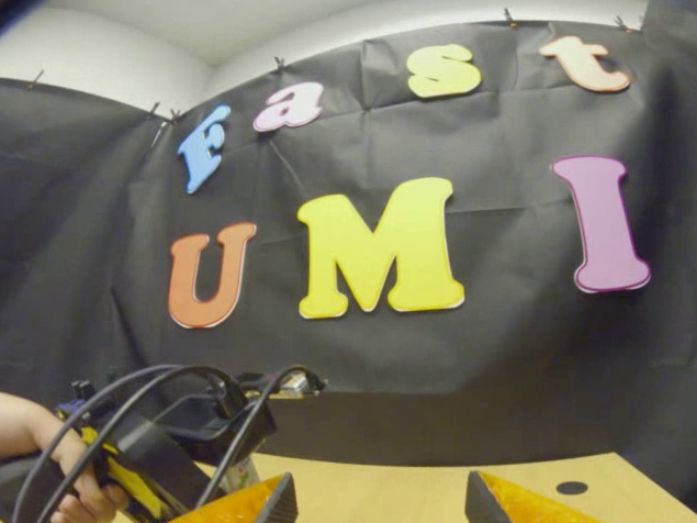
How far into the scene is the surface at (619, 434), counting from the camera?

Roughly 17 inches

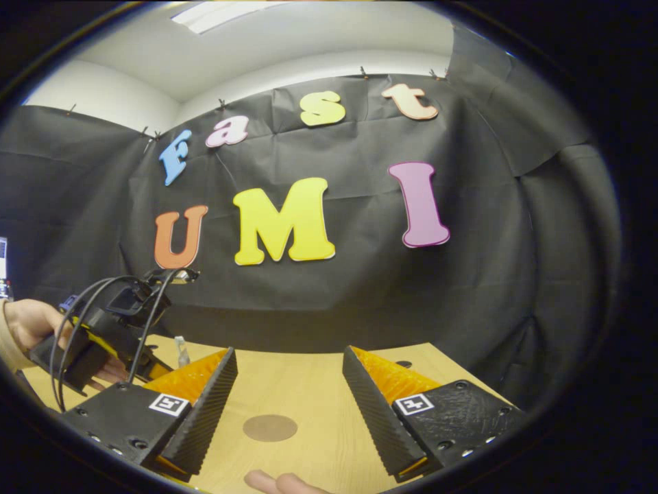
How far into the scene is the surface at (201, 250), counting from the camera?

Roughly 30 inches

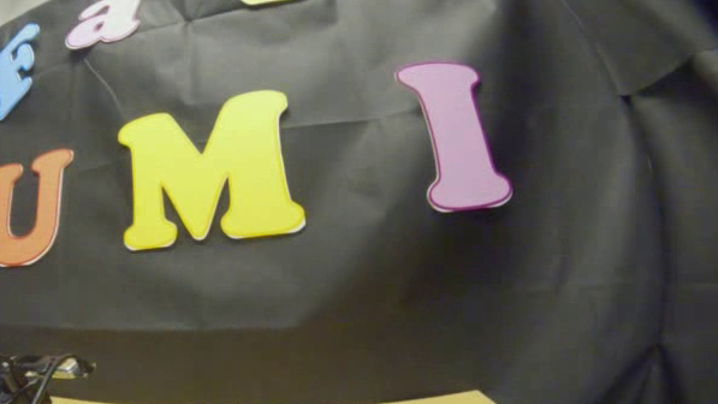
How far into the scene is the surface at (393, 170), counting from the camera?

Roughly 25 inches

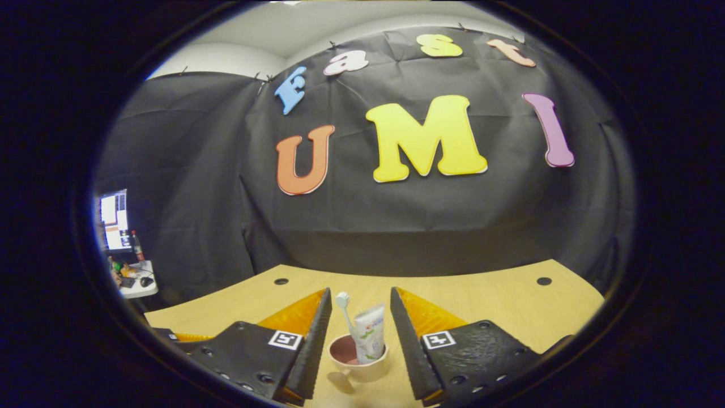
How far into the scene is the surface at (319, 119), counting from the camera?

Roughly 27 inches

